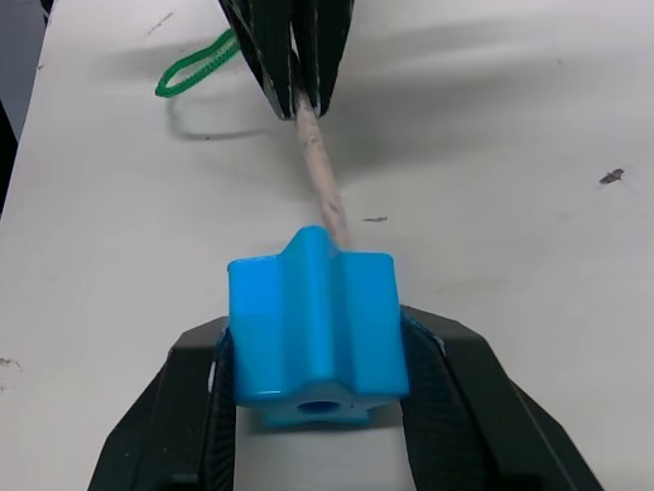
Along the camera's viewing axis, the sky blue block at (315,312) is 79 mm out.
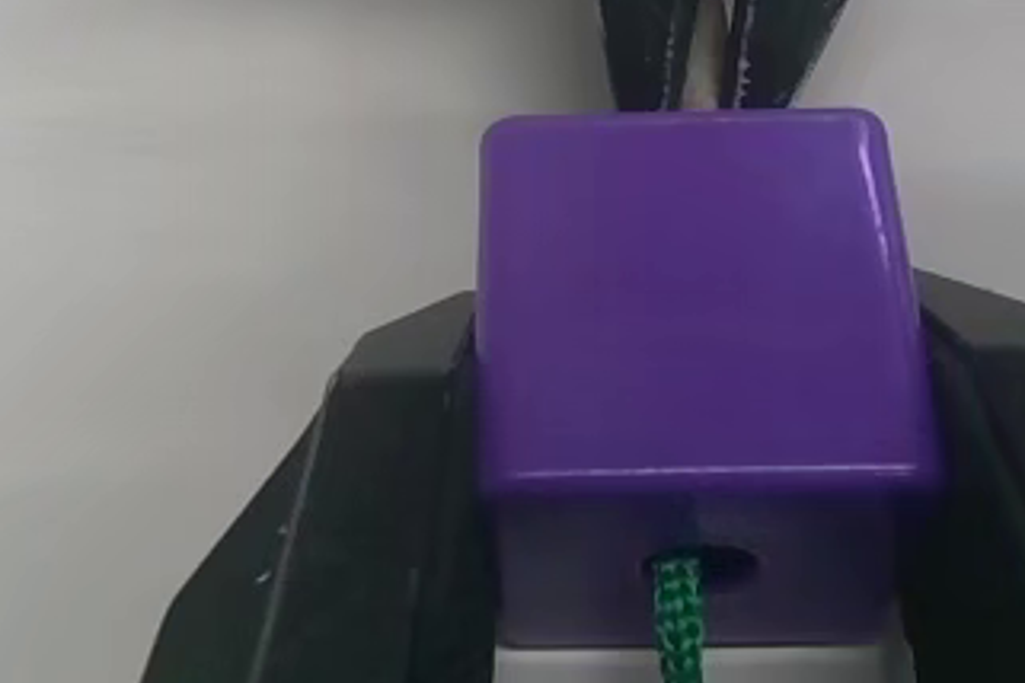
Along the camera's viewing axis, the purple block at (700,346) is 79 mm out.
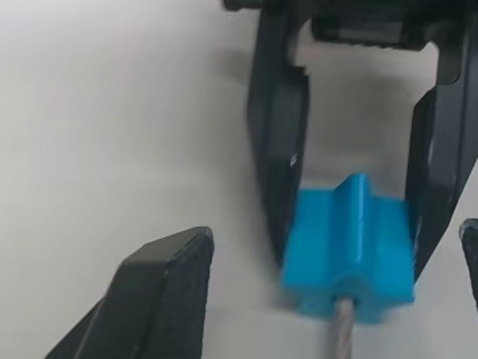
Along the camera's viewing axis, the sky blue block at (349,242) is 132 mm out.
